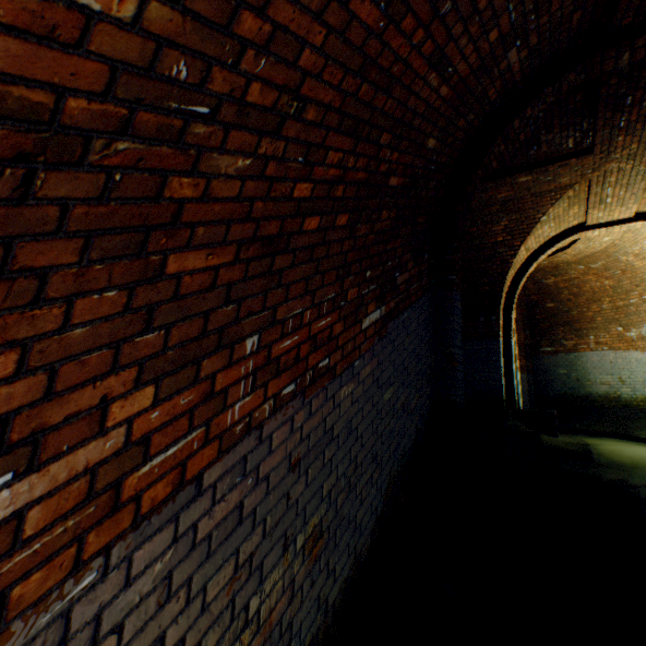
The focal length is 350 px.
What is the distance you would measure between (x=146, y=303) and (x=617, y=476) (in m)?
6.27

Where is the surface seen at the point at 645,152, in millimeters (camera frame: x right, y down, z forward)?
(4934, -2613, 5132)

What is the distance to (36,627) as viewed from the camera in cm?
96

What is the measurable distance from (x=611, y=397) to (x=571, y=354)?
1.61m

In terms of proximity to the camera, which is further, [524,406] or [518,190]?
[524,406]

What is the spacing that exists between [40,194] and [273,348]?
107cm

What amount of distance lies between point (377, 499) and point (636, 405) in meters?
11.0

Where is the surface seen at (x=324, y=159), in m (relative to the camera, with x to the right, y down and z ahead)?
(0.01, -0.85, 1.80)

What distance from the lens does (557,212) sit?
22.7ft

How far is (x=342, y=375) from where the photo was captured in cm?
227

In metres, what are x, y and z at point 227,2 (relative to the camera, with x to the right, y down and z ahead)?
(-0.28, -0.94, 1.01)

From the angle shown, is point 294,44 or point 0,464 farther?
point 294,44

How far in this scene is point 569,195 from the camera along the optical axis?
6450mm

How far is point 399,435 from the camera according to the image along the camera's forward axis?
2.99m

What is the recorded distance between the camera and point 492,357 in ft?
26.3

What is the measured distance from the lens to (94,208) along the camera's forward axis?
0.97 meters

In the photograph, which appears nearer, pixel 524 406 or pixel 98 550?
pixel 98 550

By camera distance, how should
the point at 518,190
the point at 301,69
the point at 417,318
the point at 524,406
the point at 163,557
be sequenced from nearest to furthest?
the point at 163,557, the point at 301,69, the point at 417,318, the point at 518,190, the point at 524,406

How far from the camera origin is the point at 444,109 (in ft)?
9.12

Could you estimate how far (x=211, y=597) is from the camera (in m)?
1.39

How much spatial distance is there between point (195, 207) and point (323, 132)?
0.83 meters

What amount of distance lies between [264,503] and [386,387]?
146 centimetres

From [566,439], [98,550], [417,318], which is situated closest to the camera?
[98,550]
